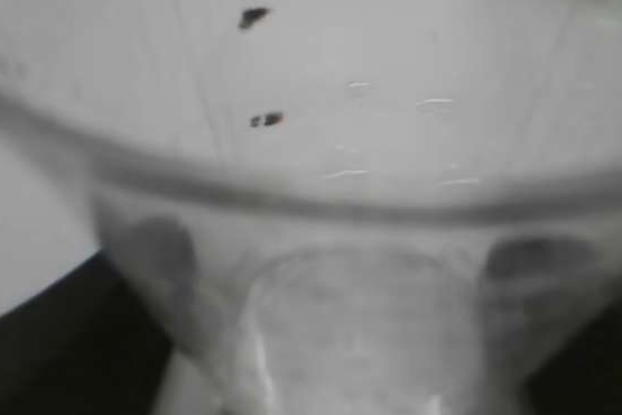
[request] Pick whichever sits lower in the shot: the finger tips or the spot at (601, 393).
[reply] The spot at (601, 393) is lower in the shot.
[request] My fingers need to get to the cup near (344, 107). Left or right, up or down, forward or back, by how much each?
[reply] 2 millimetres right, 10 millimetres up and 59 millimetres forward in the gripper frame.
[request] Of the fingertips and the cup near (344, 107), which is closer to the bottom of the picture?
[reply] The fingertips are closer to the bottom edge than the cup near (344, 107).
